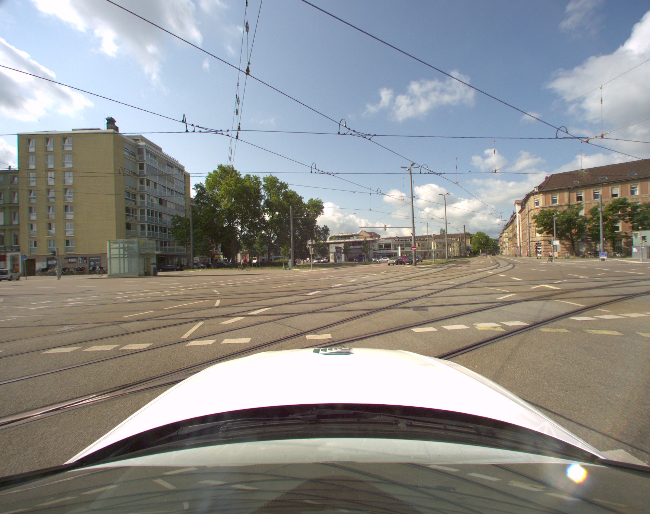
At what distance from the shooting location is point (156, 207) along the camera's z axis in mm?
46289

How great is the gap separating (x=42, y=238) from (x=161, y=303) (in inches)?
1978

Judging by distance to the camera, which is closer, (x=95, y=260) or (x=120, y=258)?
(x=120, y=258)

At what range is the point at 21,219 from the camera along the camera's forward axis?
40676 mm

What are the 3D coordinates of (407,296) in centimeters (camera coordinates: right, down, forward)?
(296, 152, 928)

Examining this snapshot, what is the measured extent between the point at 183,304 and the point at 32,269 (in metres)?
53.5

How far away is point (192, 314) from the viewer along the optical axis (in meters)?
7.36

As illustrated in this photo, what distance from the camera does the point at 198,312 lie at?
7.54 m

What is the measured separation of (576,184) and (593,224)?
30.3ft

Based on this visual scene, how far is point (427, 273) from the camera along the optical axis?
67.4 ft

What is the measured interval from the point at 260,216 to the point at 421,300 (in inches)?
1645

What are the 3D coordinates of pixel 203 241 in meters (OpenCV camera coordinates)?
(-22.91, -2.56, 44.26)

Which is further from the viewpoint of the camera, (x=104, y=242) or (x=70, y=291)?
(x=104, y=242)

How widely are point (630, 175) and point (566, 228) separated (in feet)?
59.9

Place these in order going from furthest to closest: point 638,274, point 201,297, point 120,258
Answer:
point 120,258, point 638,274, point 201,297

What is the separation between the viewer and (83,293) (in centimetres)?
1497

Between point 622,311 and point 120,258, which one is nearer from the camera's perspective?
point 622,311

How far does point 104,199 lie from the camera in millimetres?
39590

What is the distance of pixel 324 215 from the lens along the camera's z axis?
212 feet

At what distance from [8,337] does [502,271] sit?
2529 cm

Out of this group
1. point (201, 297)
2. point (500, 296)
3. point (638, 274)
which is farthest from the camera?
point (638, 274)

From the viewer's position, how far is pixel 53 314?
27.2ft

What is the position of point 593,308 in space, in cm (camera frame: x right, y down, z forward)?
(671, 134, 618)
